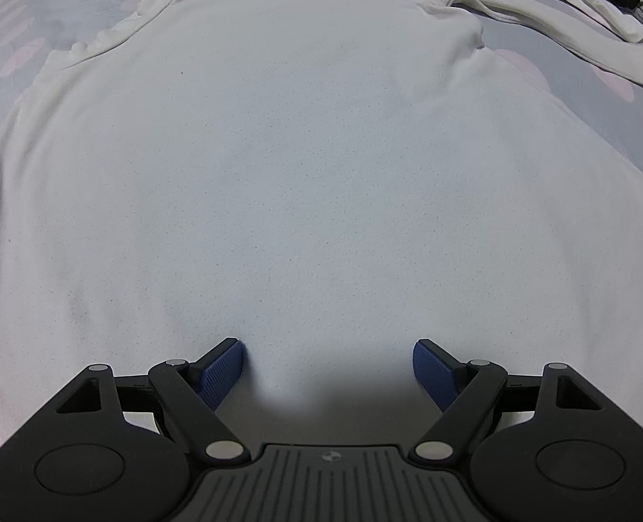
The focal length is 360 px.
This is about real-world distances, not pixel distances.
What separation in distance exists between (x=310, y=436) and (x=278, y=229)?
0.09 meters

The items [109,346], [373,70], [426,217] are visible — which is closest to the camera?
[109,346]

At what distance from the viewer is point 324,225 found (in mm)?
164

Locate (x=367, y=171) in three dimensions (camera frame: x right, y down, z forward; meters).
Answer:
(0.023, -0.046, 0.176)

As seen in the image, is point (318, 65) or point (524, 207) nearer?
point (524, 207)

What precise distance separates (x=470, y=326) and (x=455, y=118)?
0.13 metres

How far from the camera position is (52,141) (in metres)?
0.18

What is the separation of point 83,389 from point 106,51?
0.29 m

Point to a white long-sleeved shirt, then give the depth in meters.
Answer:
(310, 172), 0.175 meters

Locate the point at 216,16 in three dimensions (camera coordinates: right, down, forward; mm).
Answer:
(-89, -203, 236)

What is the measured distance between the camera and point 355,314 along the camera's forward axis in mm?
149

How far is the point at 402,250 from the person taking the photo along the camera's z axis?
160mm

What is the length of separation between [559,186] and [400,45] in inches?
5.82

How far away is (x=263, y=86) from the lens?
20.0 cm

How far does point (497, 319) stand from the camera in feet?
0.49

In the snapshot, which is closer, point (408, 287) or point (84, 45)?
point (408, 287)

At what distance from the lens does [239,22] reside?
231mm

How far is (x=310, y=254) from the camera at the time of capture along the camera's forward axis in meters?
0.16
